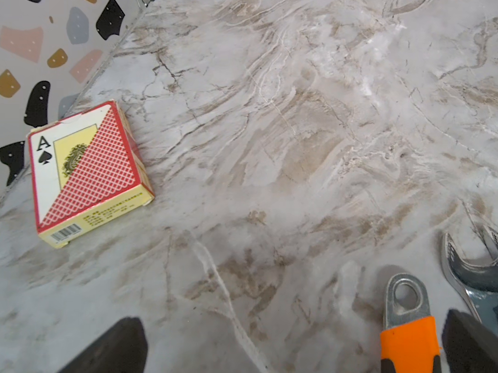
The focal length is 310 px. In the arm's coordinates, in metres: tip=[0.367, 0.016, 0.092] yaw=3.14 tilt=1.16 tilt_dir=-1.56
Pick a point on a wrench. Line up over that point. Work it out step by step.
Wrench: at (486, 285)
Where the gripper would land: (300, 368)
Error right in the image ~ 0.104 m
Error up in the image ~ 0.034 m
Image right, in the arm's axes = (cos(yaw), sin(yaw)) = (cos(3.14), sin(3.14)) = (-1.000, 0.002)
Image up, in the arm's axes = (-sin(yaw), cos(yaw)) = (-0.002, -1.000)
Move = error right * image right + error up * image up = 0.104 * (-1.000, 0.002) + 0.034 * (-0.002, -1.000) = (-0.104, -0.034) m
Goal = tip + move = (0.367, 0.016) + (-0.104, -0.034) = (0.263, -0.018) m
Distance to move = sqrt((-0.104)**2 + (-0.034)**2) = 0.109 m
Lined up before moving (within 0.02 m)? 0.109 >= 0.02, so no
